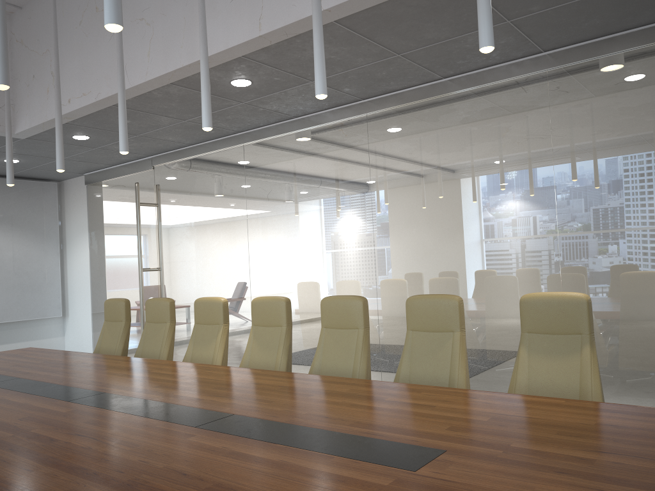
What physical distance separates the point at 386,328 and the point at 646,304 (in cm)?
259

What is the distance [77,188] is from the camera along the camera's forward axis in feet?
33.9

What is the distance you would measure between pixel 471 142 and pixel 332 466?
4.26 m

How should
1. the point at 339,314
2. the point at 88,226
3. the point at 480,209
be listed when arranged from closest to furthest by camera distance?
the point at 339,314 → the point at 480,209 → the point at 88,226

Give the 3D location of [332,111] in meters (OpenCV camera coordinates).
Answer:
(0.06, -1.59, 6.71)

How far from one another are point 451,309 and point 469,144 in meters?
2.38

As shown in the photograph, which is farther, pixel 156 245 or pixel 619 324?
pixel 156 245

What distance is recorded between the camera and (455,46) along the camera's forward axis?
497 cm

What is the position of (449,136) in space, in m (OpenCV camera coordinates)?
(1.25, -1.12, 5.84)

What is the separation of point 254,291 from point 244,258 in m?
0.48

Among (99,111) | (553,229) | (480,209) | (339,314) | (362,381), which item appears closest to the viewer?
(362,381)

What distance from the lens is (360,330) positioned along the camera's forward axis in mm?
4381

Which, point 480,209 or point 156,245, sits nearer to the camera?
point 480,209

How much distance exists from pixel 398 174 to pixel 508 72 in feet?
4.94

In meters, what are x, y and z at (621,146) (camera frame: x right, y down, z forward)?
(2.52, -0.85, 4.87)

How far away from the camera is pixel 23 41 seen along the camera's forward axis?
272 inches

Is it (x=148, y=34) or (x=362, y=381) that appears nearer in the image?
(x=362, y=381)

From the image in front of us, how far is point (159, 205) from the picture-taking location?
8.80 meters

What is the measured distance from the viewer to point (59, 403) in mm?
3483

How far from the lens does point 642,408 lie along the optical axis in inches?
106

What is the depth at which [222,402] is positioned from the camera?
327 centimetres

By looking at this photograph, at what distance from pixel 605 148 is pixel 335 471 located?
4.10 m

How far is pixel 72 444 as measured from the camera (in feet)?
8.51
